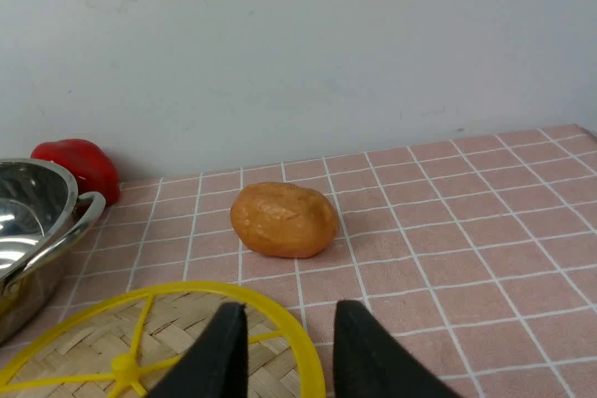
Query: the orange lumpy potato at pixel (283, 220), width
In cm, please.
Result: 6.2 cm.
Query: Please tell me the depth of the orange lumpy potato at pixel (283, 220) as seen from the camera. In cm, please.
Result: 40.2 cm.
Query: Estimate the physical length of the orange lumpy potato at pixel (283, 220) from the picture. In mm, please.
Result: 94 mm.
